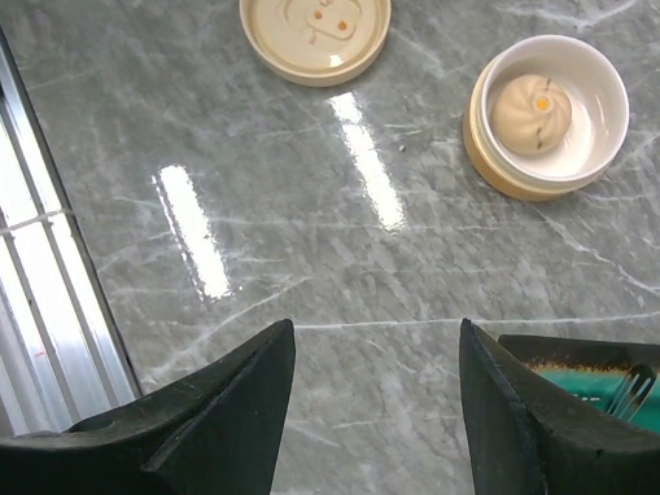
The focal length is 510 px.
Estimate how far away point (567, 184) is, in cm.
36.3
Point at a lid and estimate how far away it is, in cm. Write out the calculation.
Pixel: (314, 17)
Endpoints: (244, 24), (388, 24)
Size in pixels = 388 - 244 = 144 px
Physical size ≈ 11.2 cm
Distance from the camera = focal length × physical size / size in pixels = 510 × 11.2 / 144 = 39.7 cm
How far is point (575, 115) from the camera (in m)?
0.393
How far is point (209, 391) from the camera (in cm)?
9.2
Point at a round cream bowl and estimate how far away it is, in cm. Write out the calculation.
Pixel: (577, 66)
Endpoints: (470, 155), (620, 80)
Size in pixels = √((620 - 470)² + (155 - 80)²) = 168 px
Physical size ≈ 12.0 cm
Distance from the camera = focal length × physical size / size in pixels = 510 × 12.0 / 168 = 36.4 cm
